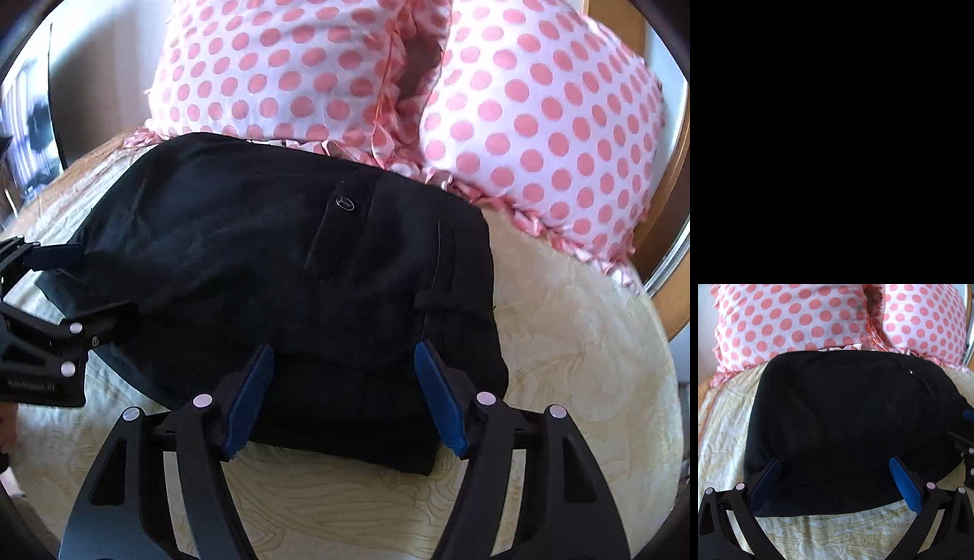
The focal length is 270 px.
What is the depth value of the pants at pixel (302, 267)?
~14.1 cm
Going by depth from the camera, is point (326, 69) the nearer one relative to the small button at pixel (345, 203)? (Y/N)
N
How far back from the lens is point (194, 412)?
~6.2 cm
Estimate depth: point (277, 132).
~29.4 cm
camera to point (409, 366) distance pls
~10.6 cm
Please report the distance between the lens and point (334, 256).
~14.7 cm
I wonder if point (520, 334) is further away from the camera than point (488, 84). (Y/N)
N
